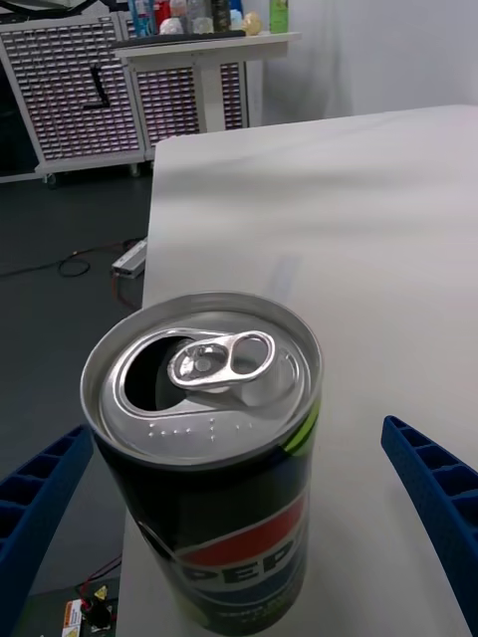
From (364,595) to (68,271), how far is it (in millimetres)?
2146

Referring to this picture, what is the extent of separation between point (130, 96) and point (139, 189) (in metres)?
0.701

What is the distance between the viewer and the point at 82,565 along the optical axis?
2.840 ft

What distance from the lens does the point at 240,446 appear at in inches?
2.69

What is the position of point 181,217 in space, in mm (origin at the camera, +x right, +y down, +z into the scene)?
(-56, -109, 411)

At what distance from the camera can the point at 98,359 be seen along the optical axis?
0.290 feet

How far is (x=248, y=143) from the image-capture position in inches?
24.87

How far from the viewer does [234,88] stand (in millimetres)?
2983

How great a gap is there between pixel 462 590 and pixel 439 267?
0.257 meters

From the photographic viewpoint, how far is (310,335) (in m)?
0.086

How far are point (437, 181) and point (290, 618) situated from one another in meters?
0.452

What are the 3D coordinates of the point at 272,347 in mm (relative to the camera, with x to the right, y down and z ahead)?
(8, 6, 84)

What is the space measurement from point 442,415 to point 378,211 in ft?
0.830

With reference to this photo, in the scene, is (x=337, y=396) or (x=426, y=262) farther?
(x=426, y=262)

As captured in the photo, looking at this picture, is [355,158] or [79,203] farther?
[79,203]

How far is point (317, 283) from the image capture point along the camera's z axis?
0.954ft

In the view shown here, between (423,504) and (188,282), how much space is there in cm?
23.3

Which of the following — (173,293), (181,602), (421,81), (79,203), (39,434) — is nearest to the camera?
(181,602)

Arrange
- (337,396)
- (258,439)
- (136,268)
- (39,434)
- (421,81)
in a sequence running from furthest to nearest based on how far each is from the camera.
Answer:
(136,268)
(39,434)
(421,81)
(337,396)
(258,439)

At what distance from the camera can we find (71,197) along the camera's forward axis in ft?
9.662

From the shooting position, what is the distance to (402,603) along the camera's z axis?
131mm

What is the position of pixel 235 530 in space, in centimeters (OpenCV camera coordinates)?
(0.0, 4.3, 8.0)

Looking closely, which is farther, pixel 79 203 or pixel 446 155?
pixel 79 203
